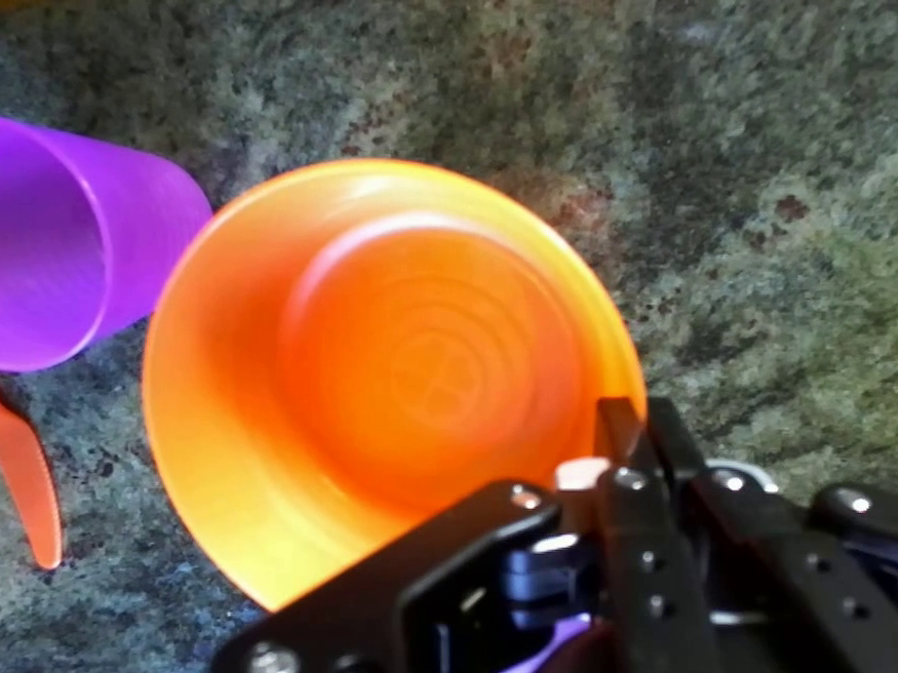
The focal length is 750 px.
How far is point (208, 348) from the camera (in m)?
0.189
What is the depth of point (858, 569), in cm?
9.7
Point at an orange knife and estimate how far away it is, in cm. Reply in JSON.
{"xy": [18, 463], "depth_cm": 34.4}
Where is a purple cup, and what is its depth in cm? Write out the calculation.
Location: (150, 225)
Edges: (4, 370), (62, 132)
Size in pixels = √((62 − 4)² + (370 − 132)²) = 245 px
Real size ≈ 7.7 cm
Distance from the camera = focal length × real size / size in pixels = 750 × 7.7 / 245 = 23.6 cm
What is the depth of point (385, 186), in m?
0.172
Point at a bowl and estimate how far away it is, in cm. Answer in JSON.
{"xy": [419, 348], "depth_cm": 20.9}
